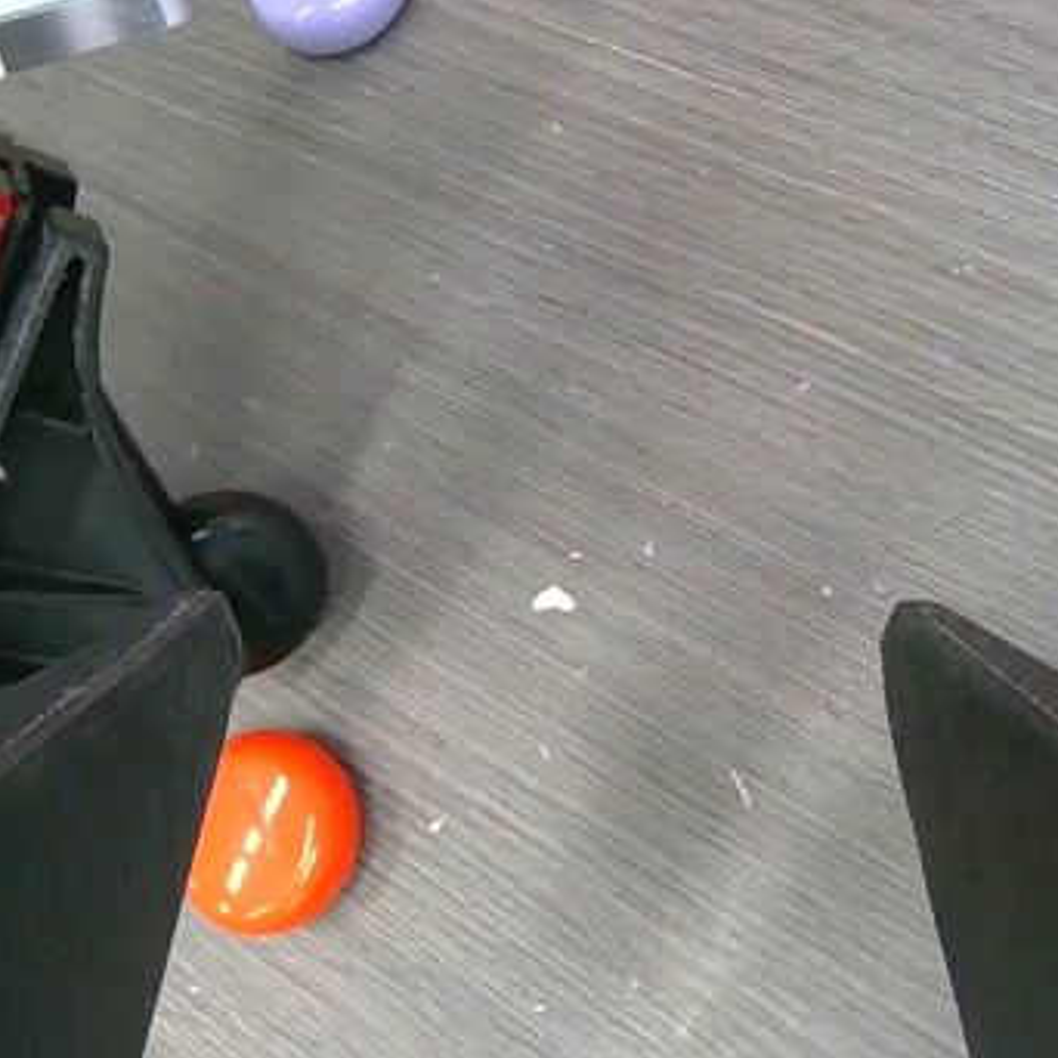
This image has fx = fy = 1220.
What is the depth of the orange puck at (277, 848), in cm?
28.7
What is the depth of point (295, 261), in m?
0.350
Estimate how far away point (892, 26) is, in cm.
31.6
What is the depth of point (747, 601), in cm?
29.3
